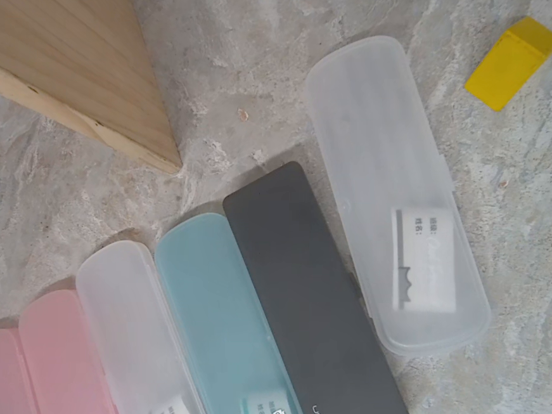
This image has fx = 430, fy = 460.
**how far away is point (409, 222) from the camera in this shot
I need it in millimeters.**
That's 319 mm.

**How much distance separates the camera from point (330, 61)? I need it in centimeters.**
Point (330, 61) sits about 34.3 cm away.

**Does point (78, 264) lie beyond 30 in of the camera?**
no

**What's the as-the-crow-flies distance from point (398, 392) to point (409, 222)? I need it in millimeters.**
Straight line: 111 mm.

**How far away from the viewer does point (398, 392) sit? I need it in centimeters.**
Depth: 30.0 cm.

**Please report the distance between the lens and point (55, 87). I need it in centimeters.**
About 22.6 cm.

